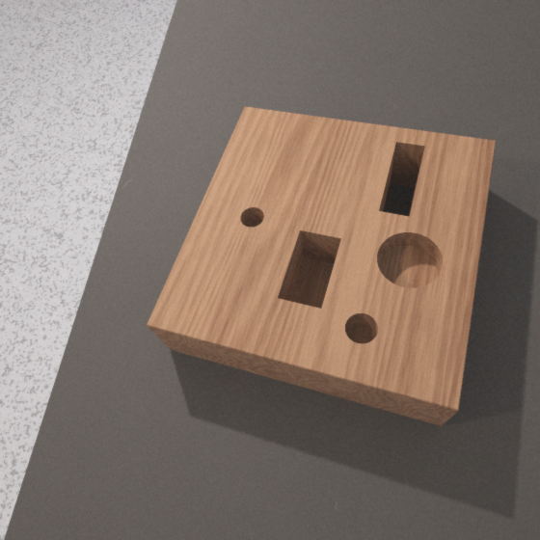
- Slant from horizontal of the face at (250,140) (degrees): 0°
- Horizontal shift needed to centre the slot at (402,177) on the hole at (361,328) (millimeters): 104 mm
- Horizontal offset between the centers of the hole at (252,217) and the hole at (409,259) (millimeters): 98 mm
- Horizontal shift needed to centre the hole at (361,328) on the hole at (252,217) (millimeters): 98 mm
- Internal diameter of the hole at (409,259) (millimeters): 36 mm
